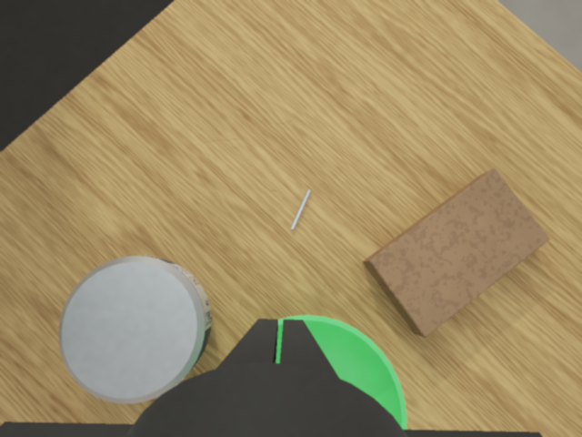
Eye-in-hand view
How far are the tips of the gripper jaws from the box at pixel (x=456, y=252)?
17.1 cm

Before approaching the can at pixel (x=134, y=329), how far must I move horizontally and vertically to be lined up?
Left: 8.9 cm, down: 5.1 cm

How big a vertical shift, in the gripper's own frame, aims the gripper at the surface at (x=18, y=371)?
Down: 9.2 cm

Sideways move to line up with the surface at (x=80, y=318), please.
Left: 12.0 cm

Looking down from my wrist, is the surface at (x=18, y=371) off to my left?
Yep

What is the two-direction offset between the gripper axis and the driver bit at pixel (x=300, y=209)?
Right: 0.8 cm, up: 0.4 cm

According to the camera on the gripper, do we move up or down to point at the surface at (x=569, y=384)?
Down

